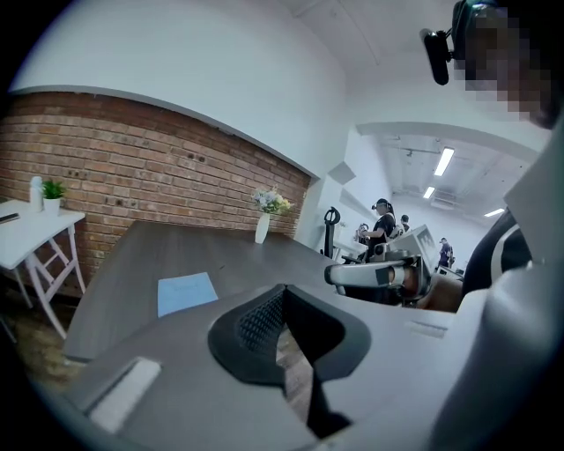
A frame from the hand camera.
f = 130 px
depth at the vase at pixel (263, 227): 86.2 centimeters
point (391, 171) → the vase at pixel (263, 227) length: 473.3 centimeters
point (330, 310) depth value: 6.3 centimeters
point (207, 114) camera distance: 54.7 centimeters
